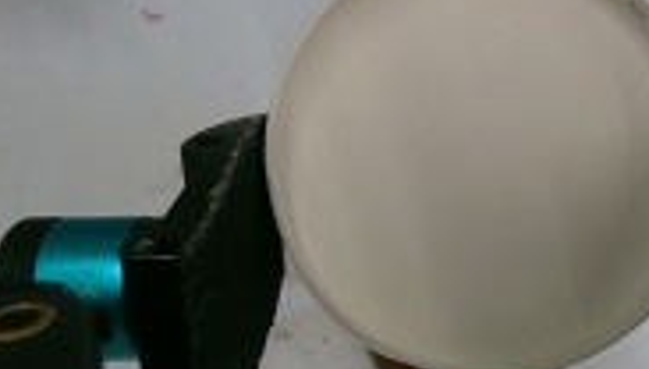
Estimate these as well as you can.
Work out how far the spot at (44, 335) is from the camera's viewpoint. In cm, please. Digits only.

7.1

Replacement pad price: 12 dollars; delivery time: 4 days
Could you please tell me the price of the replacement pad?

The replacement pad costs 12 dollars.

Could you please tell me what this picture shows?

It shows a large, round, off-white object next to a black gripper with a shiny teal part, over a pale surface.

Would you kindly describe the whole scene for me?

A smooth, round, off-white object with a raised rim fills much of the right side of the view. On the left is a black gripper part with a shiny teal section. Behind them is a pale, plain surface with a few small marks.

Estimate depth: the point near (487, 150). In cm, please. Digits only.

9.8

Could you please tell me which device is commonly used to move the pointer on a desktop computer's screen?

A mouse.

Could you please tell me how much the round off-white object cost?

I can't tell its price from the photo.

